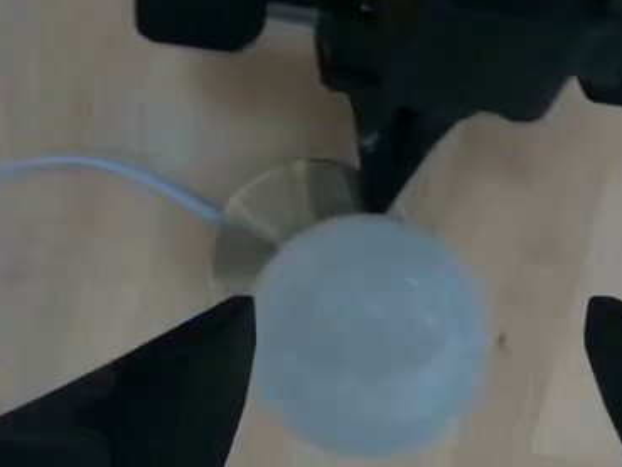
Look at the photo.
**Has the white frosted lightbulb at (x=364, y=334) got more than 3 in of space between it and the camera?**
Yes

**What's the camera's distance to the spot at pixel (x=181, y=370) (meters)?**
0.078 m

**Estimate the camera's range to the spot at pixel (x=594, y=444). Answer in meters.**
0.294 m

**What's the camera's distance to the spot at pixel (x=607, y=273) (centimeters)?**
28.7 cm

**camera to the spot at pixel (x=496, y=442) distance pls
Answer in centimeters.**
28.8 cm

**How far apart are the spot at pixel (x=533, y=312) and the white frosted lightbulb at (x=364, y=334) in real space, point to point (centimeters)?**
18.8 cm

